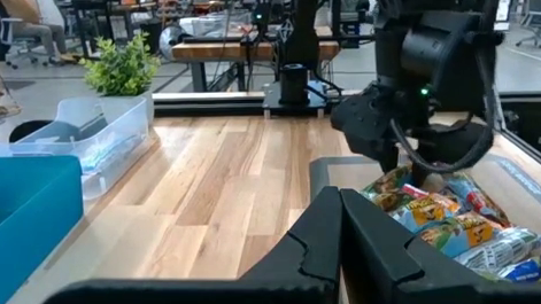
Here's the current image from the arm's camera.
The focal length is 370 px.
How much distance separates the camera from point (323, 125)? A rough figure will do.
about 0.70m
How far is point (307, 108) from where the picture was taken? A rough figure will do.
about 0.74m
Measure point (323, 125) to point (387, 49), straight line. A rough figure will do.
about 0.34m
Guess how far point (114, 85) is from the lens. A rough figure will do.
about 0.65m
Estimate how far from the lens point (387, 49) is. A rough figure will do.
about 0.37m
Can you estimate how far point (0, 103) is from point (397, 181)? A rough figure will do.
about 3.58m
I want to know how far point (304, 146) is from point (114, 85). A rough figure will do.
about 0.33m
